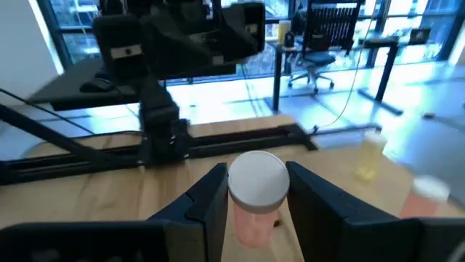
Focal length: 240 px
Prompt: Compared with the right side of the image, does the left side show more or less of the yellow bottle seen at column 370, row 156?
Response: less

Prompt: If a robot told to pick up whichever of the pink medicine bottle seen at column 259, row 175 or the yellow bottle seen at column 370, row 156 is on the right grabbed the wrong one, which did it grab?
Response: the pink medicine bottle

